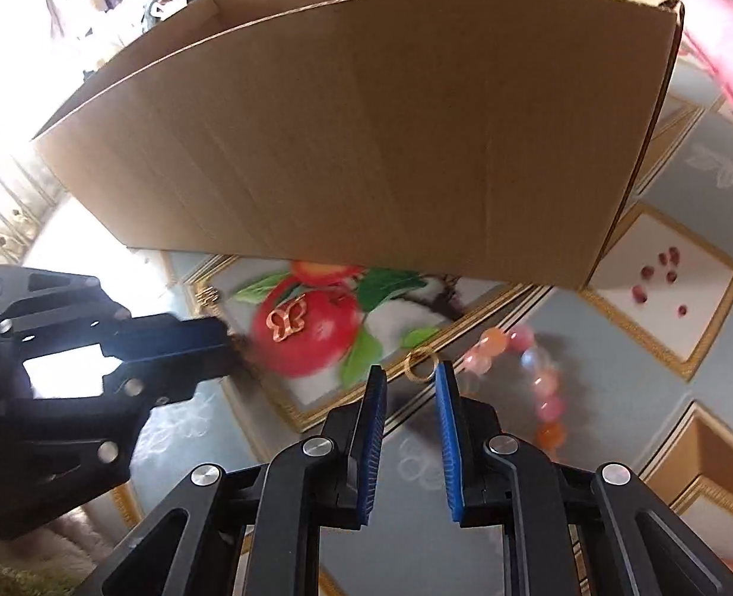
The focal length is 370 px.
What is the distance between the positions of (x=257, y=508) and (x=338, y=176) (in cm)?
9.2

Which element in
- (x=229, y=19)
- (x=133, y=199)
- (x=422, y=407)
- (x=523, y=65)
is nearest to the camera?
(x=523, y=65)

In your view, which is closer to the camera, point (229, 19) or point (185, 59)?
point (185, 59)

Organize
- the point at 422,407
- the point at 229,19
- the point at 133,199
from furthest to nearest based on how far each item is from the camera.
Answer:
the point at 229,19, the point at 133,199, the point at 422,407

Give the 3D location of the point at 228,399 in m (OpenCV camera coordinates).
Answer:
(-0.059, 0.042, 0.143)

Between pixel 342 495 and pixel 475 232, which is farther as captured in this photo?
pixel 475 232

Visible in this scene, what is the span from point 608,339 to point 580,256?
3.4 cm

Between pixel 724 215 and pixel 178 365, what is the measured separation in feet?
0.838

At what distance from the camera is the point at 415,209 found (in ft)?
0.367

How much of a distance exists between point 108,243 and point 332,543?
268mm

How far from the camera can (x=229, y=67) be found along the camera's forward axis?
0.246ft

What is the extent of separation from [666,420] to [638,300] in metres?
0.050

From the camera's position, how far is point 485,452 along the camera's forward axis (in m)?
0.073

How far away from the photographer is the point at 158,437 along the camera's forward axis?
141mm

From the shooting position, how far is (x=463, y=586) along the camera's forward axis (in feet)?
0.281

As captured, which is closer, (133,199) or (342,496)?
(342,496)

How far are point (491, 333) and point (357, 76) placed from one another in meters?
0.093

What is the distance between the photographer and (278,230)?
0.147 m

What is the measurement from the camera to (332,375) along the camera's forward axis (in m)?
0.137

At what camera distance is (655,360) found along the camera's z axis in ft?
0.330

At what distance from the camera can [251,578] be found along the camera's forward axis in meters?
0.044

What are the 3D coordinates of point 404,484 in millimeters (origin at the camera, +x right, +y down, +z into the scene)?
(11, 62, 110)

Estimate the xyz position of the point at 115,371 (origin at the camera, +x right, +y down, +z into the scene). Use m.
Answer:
(-0.094, 0.027, 0.110)
